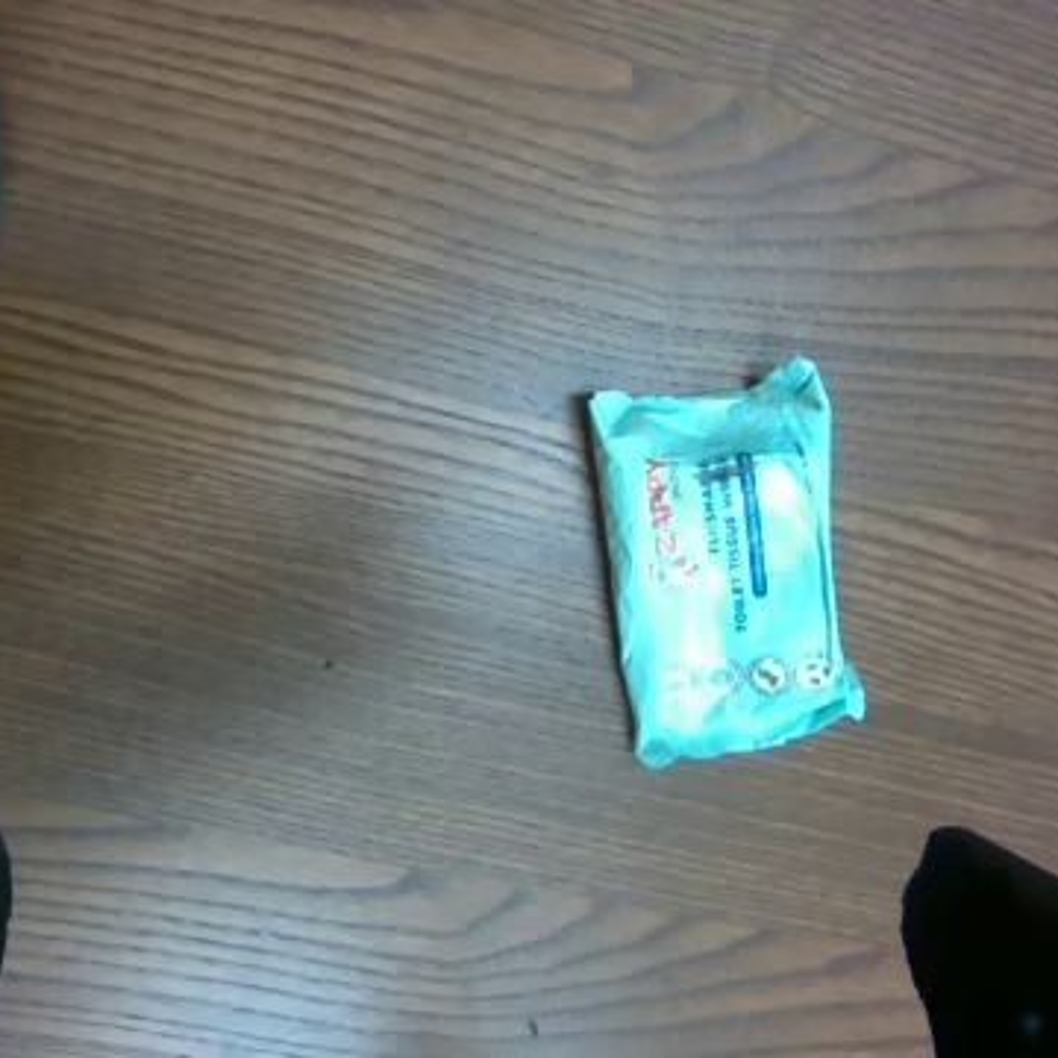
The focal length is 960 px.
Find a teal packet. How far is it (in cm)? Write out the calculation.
Location: (715, 459)
Edges: (709, 394), (751, 747)
Size in the image = sqrt((751 - 709)**2 + (747 - 394)**2) = 355 px
Actual size ~ 12.0 cm
Depth = focal length * actual size / size in the image = 960 * 12.0 / 355 = 32.5 cm
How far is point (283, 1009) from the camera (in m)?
0.334
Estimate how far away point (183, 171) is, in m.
0.305
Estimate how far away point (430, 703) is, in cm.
33.0
